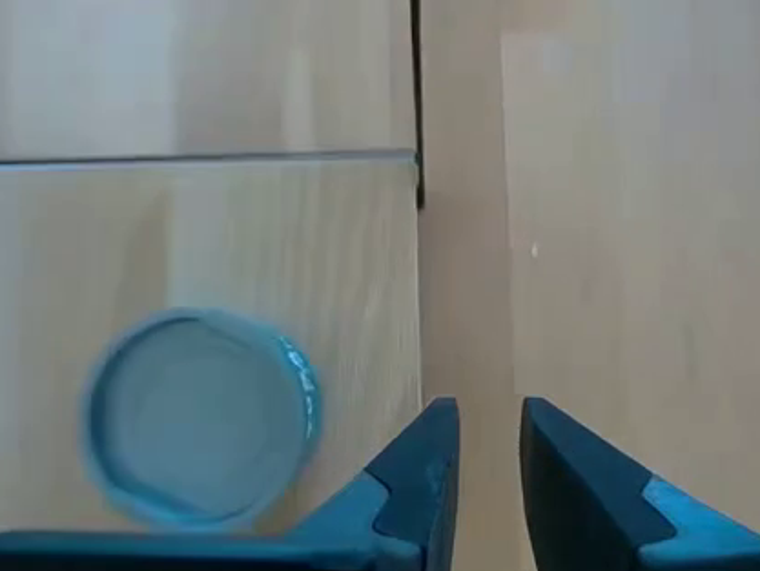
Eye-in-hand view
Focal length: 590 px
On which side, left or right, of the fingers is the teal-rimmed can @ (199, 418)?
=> Left, I think.
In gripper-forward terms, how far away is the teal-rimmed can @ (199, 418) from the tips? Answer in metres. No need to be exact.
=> Roughly 0.06 m.
